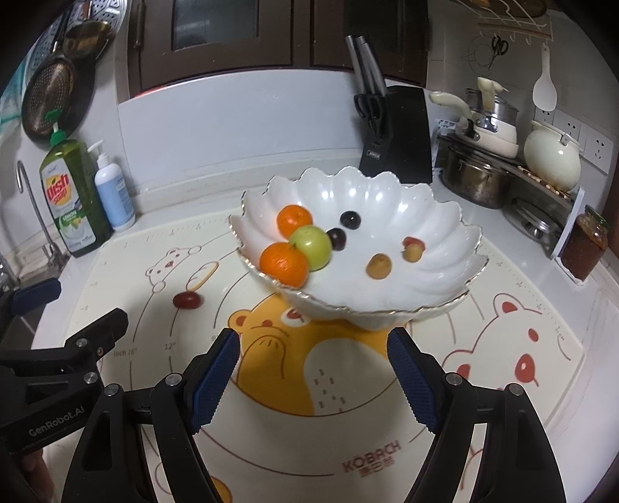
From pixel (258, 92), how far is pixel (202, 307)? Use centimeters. Roughly 40.6 cm
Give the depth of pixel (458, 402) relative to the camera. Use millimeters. Roughly 58 mm
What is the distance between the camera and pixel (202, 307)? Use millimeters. Roughly 236 mm
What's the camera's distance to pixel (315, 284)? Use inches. Roughly 10.1 in
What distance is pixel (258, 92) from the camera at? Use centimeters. Roughly 36.8 cm
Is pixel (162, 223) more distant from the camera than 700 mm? No
